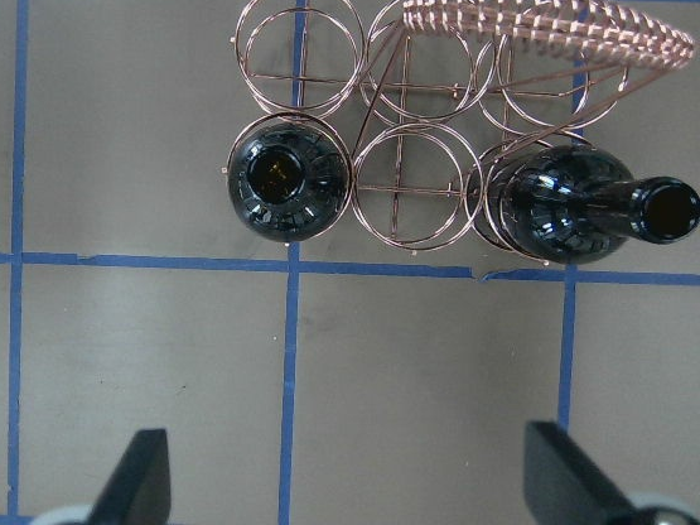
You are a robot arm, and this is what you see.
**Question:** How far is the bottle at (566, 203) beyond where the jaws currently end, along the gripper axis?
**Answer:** Approx. 16.4 centimeters.

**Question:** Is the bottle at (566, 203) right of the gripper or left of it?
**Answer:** Right for the bottle at (566, 203).

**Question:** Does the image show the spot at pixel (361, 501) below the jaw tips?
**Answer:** Yes.

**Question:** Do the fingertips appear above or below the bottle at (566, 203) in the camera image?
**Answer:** In the camera image, the fingertips are below the bottle at (566, 203).

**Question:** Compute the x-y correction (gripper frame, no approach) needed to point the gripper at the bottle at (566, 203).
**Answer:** The gripper should go 13.4 centimeters to the right and 5.3 centimeters up.

